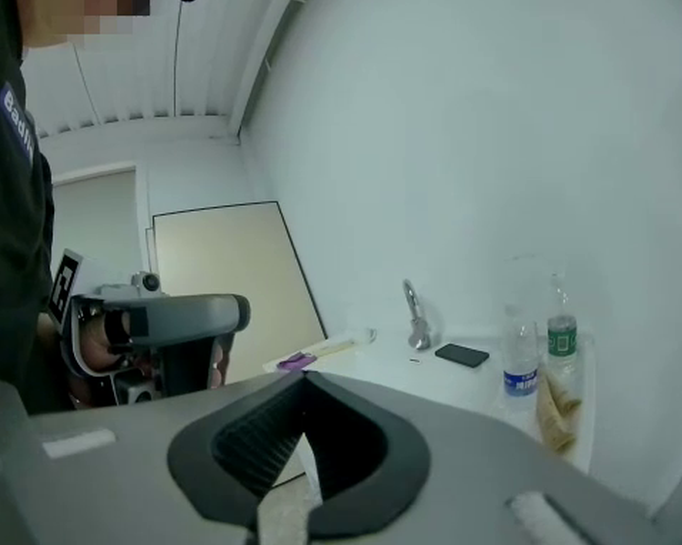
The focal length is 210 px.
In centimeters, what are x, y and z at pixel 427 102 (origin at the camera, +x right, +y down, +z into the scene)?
(29.4, -54.3, 57.6)

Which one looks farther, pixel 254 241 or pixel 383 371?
pixel 254 241

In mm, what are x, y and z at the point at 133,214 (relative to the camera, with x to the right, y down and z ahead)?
(-1642, -469, 1230)

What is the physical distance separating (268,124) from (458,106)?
1.407 metres

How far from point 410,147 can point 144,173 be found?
1.973 metres

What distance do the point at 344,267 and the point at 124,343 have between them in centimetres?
101.9

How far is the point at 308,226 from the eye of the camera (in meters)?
1.271

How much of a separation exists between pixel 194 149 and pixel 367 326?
2035 mm

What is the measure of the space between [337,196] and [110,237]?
5.788 feet

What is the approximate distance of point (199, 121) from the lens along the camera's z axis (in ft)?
4.881

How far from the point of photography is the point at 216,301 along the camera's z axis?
119mm

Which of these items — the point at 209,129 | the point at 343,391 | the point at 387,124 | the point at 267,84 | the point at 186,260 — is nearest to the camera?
the point at 343,391

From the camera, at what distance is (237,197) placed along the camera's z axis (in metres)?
1.623

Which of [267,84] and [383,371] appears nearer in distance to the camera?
[383,371]

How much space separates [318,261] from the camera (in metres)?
1.268

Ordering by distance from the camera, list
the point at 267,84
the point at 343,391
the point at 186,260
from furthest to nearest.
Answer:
the point at 267,84
the point at 186,260
the point at 343,391

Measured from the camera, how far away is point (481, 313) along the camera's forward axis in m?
0.611

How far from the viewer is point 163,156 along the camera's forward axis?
4.434ft

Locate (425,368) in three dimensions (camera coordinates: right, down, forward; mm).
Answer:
(277, 306, 650)

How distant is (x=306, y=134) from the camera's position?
3.601 feet

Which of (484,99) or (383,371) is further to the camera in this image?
(383,371)

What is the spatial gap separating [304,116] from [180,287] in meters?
1.234

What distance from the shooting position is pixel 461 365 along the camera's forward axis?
562 millimetres
